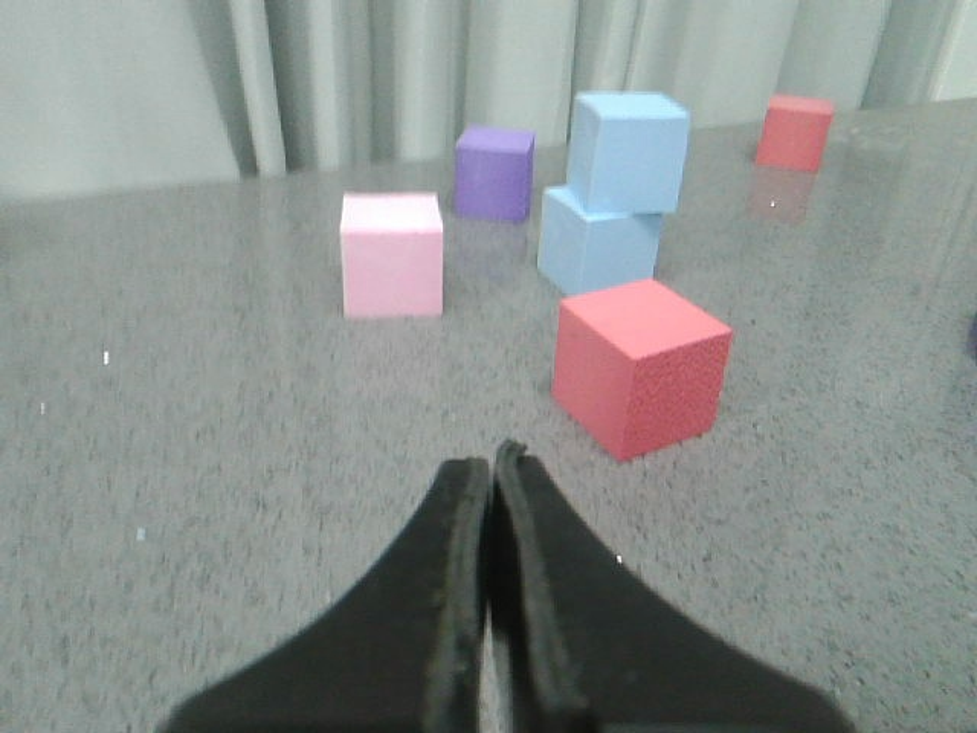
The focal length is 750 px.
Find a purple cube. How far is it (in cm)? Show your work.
Location: (493, 156)
Opposite edges: (491, 219), (495, 128)
Size in pixels = √((495 − 491)² + (219 − 128)²) = 91 px
Actual size ≈ 7.8 cm
Depth = focal length × actual size ÷ size in pixels = 750 × 7.8 ÷ 91 = 64.3 cm
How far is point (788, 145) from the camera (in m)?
0.771
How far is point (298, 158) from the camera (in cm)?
73.9
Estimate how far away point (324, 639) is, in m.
0.069
